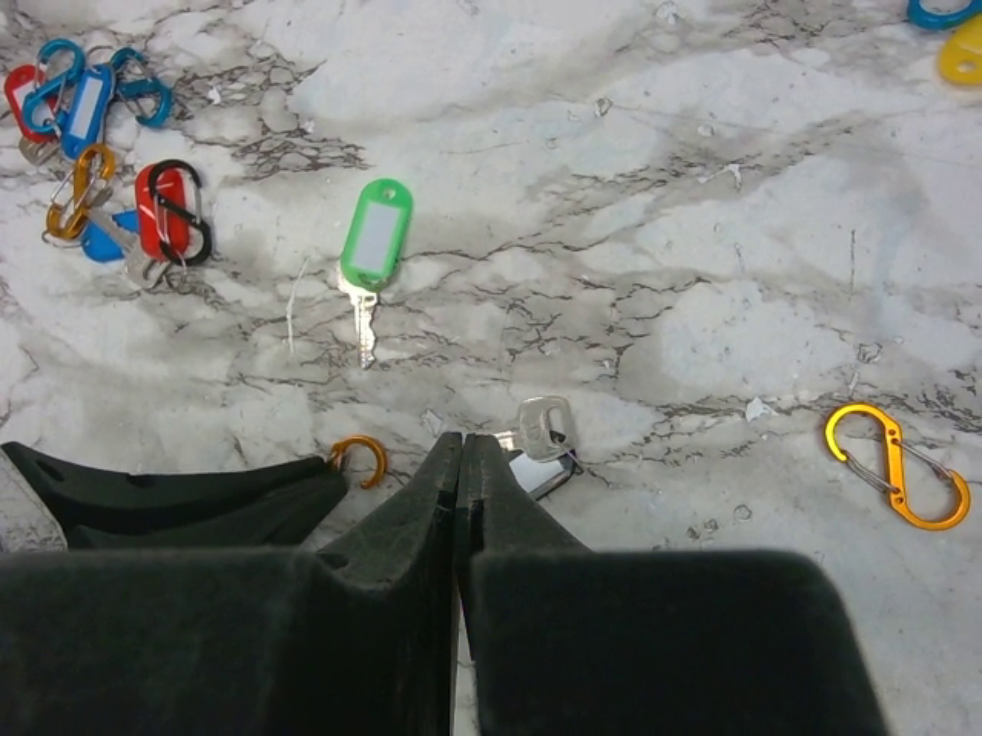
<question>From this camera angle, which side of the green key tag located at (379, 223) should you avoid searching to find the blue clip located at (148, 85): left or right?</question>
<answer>right</answer>
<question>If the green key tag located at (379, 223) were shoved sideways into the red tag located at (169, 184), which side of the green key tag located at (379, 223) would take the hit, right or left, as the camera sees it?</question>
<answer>left</answer>
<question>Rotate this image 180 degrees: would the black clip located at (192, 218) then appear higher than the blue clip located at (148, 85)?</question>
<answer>yes</answer>
